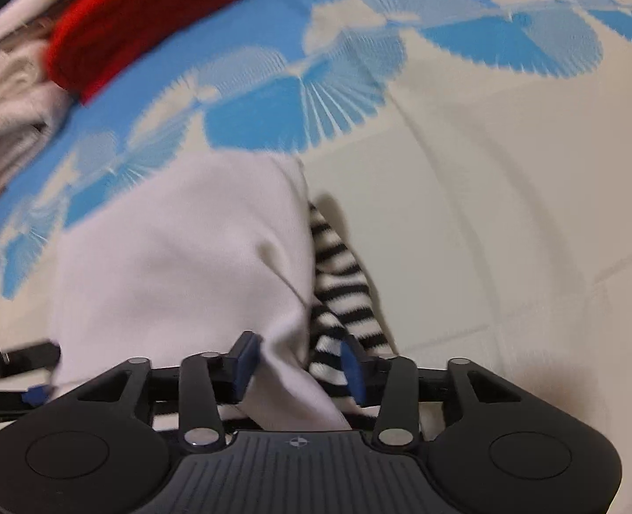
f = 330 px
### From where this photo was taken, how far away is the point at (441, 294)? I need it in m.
0.197

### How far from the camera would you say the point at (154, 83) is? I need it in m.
0.523

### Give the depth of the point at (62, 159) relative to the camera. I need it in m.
0.560

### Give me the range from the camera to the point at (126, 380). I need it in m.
0.075

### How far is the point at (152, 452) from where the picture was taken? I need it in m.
0.047

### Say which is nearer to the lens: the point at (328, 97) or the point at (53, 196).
point at (328, 97)

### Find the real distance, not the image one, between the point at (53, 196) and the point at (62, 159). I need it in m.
0.134

